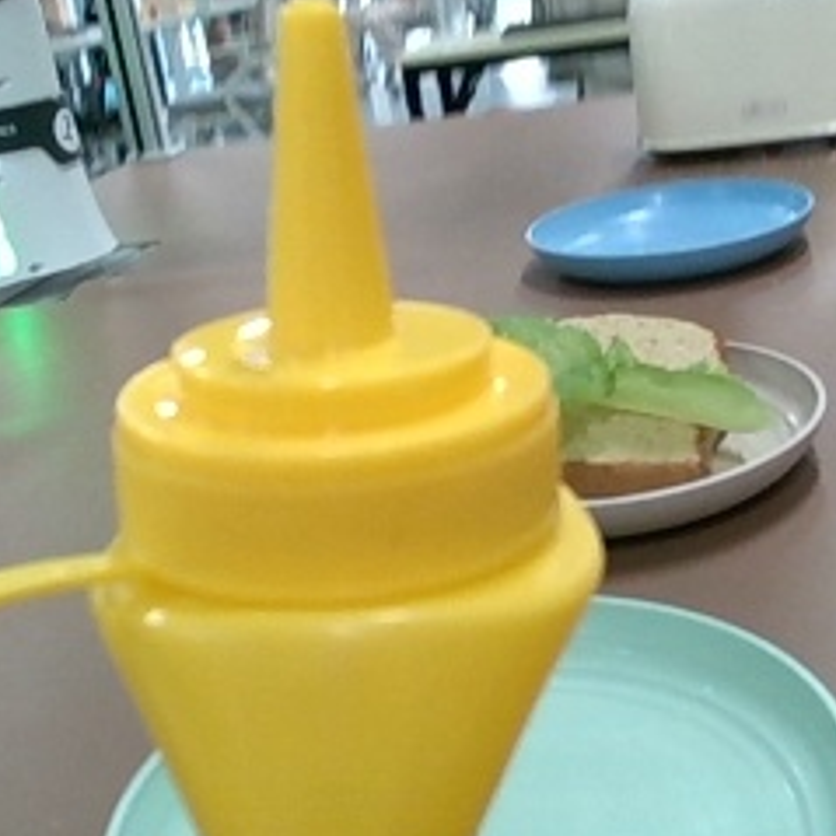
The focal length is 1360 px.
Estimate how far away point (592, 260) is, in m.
0.881
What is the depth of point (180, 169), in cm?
161.9
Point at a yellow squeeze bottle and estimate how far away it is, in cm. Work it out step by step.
Pixel: (355, 550)
Opposite edges: (119, 529), (542, 685)
Apparent size = sqrt((542 - 119)^2 + (685 - 529)^2) = 451 px
Actual size: about 3.7 cm
Depth = focal length * actual size / apparent size = 1360 * 3.7 / 451 = 11.2 cm
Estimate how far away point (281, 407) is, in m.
0.104
